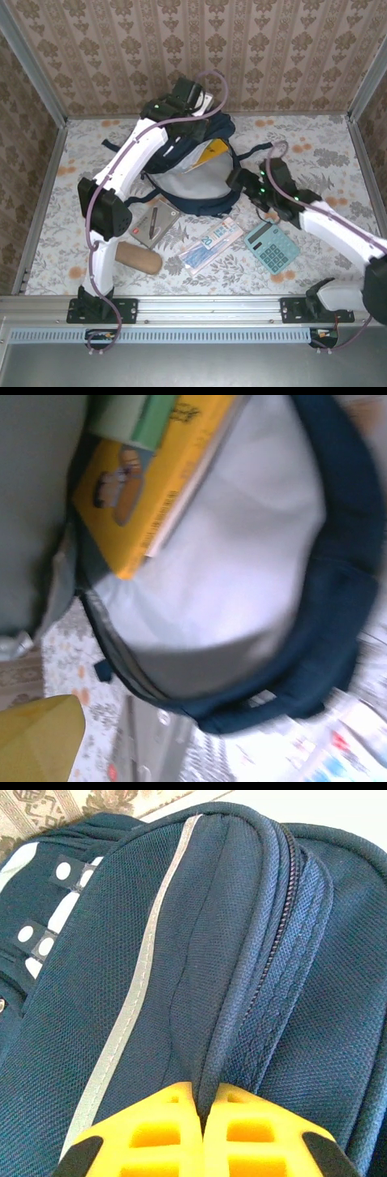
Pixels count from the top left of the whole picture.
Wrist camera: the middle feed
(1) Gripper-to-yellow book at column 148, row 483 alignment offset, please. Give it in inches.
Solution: left 3.0 inches, up 1.5 inches
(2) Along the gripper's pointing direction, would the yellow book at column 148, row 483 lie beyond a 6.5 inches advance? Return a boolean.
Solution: true
